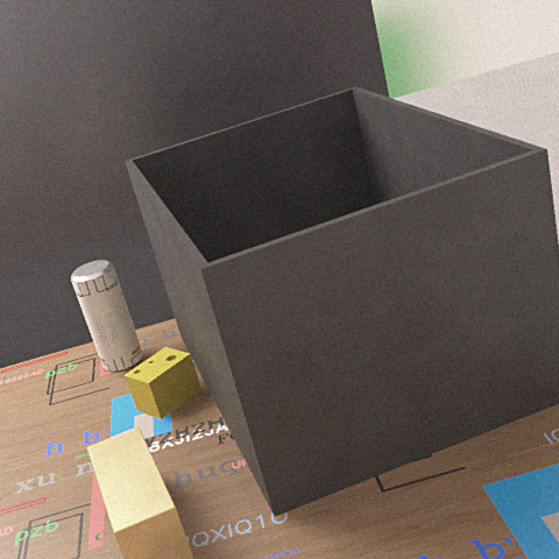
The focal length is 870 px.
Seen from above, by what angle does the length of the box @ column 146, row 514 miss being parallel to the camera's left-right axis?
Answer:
69 deg
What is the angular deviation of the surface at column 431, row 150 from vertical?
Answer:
0 deg
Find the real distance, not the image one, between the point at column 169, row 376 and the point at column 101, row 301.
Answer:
0.15 meters
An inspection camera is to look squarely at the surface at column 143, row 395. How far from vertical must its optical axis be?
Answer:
90 deg
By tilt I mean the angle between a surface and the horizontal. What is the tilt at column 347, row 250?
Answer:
90 deg
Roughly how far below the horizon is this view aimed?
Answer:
24 deg
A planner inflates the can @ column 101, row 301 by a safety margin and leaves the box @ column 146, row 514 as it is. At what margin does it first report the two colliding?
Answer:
0.24 meters
